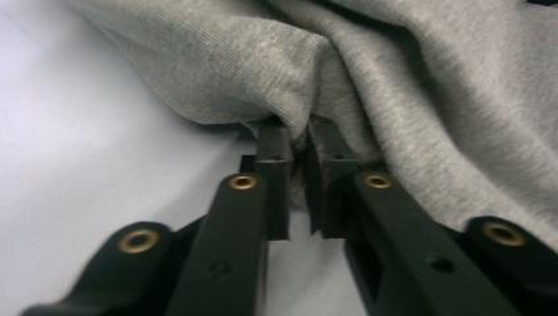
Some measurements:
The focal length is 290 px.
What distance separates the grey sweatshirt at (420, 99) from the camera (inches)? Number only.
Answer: 4.2
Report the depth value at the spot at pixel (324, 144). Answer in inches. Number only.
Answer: 3.7
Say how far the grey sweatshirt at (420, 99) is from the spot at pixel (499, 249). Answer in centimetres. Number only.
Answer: 6.3
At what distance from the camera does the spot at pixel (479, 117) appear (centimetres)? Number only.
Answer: 11.1
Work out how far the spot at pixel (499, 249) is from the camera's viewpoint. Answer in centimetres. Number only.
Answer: 6.1
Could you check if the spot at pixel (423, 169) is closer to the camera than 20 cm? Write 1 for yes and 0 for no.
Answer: 1
